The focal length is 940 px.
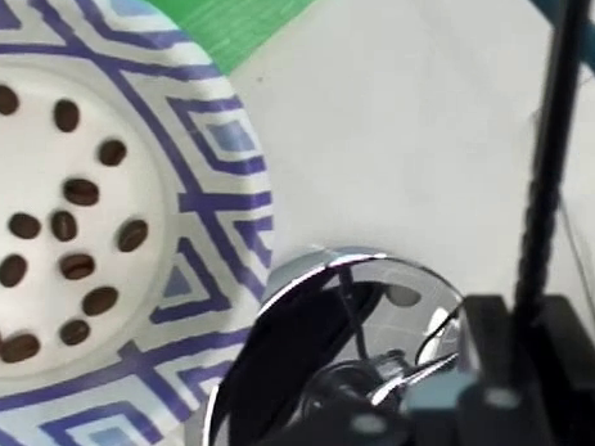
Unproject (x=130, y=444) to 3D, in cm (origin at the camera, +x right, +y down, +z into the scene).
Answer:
(-5.1, 6.8, 28.8)

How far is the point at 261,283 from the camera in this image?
0.992 ft

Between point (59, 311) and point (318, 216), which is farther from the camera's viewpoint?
point (318, 216)

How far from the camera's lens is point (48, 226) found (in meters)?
0.303

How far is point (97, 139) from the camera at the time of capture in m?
0.306

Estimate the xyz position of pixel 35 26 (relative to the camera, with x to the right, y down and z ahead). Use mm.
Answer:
(-74, -55, 273)

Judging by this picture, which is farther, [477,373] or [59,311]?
[59,311]

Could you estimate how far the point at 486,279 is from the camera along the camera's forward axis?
0.392 meters

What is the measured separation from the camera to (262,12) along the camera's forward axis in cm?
30.8

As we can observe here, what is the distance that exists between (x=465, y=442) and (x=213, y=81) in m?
0.190

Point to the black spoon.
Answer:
(563, 75)

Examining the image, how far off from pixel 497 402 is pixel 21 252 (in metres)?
0.209

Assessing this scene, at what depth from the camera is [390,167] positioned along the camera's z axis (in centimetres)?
36.2

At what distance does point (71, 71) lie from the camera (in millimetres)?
295

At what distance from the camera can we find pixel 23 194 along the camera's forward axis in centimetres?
29.8

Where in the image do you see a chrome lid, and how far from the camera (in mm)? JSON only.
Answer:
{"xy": [296, 356], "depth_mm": 341}

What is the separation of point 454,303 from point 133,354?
132 millimetres

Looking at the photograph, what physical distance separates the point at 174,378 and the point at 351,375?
0.080 m
